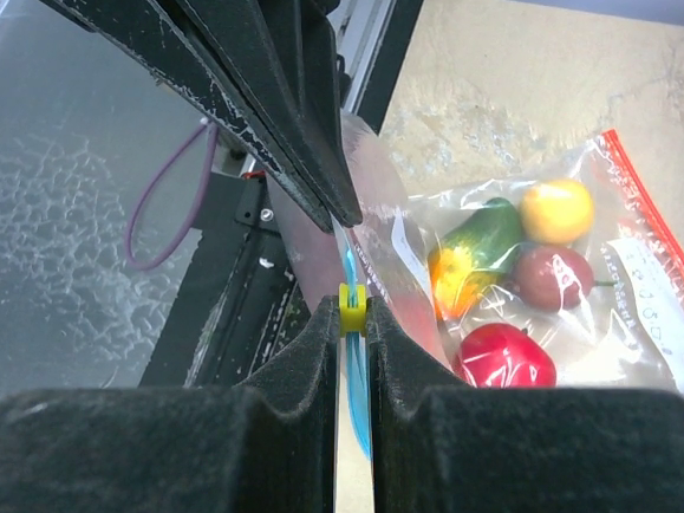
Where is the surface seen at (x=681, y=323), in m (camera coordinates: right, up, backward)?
(0.298, -0.059, -0.394)

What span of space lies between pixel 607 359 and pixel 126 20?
41.7cm

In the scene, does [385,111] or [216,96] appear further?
[385,111]

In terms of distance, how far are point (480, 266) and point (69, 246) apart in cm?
42.8

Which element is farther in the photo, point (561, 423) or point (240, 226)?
point (240, 226)

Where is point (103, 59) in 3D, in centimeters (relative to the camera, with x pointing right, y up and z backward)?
(-29.5, 24.4, -57.7)

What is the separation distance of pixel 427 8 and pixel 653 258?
376 mm

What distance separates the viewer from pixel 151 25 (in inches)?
4.66

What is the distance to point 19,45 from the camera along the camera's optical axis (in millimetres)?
601

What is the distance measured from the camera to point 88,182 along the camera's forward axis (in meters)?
0.527

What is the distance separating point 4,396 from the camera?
0.466 m

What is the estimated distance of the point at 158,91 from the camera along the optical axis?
55.3cm

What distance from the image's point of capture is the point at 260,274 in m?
0.470

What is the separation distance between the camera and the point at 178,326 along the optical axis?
46.2 centimetres

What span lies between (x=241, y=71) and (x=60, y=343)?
1.496ft

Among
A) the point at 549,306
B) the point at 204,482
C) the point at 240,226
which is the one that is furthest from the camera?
the point at 240,226

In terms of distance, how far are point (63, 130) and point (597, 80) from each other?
61.0cm

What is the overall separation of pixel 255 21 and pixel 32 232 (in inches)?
20.11

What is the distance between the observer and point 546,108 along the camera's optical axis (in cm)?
48.6

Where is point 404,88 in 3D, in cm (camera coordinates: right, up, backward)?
(7.1, 18.9, -51.8)

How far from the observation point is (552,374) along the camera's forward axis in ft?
1.157

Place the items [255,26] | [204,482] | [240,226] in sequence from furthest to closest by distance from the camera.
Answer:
[240,226] → [255,26] → [204,482]
